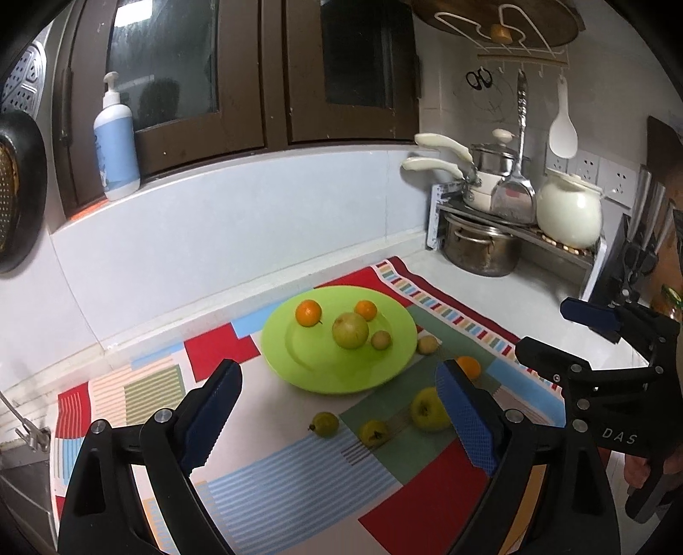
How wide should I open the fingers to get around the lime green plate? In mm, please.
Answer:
about 217 millimetres
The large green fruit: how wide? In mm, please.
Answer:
about 49 millimetres
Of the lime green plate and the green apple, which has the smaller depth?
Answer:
the green apple
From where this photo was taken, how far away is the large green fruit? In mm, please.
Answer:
about 333 millimetres
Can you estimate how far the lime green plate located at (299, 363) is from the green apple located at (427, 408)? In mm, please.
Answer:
about 172 millimetres
